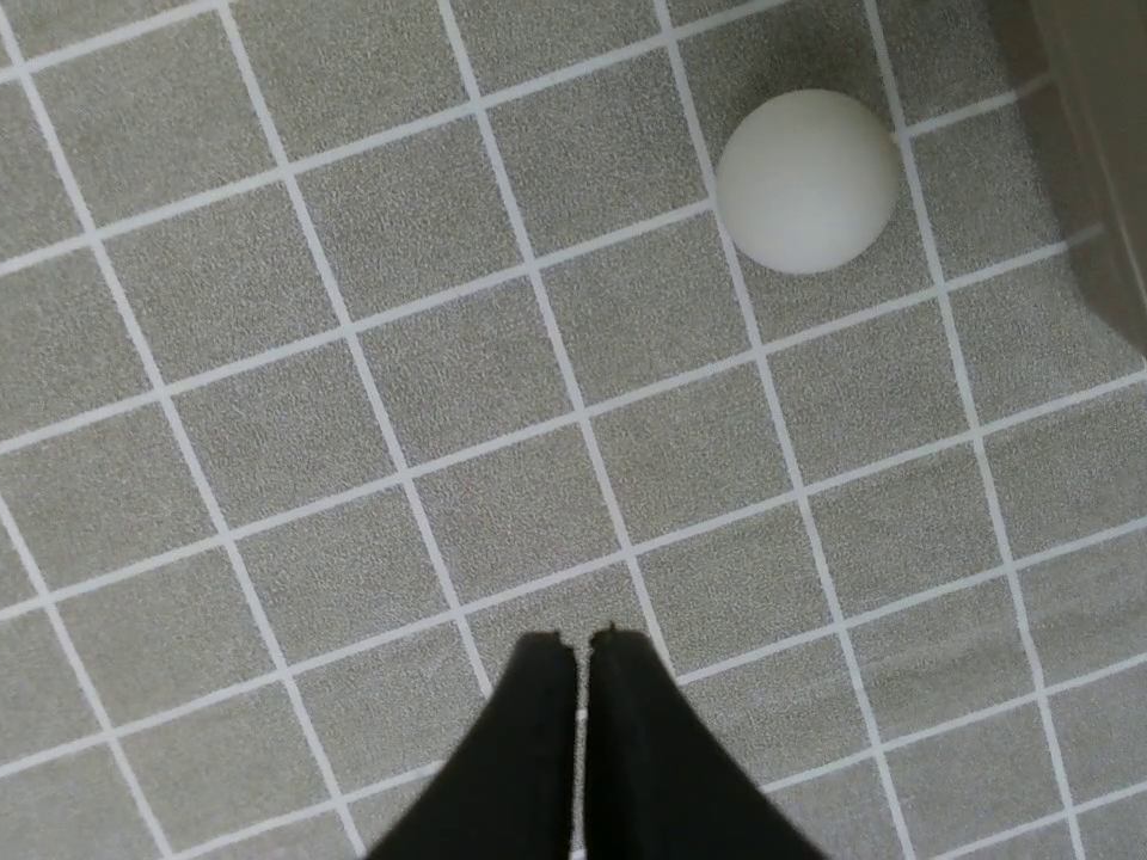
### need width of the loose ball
about 40 mm

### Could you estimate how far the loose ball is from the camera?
about 232 mm

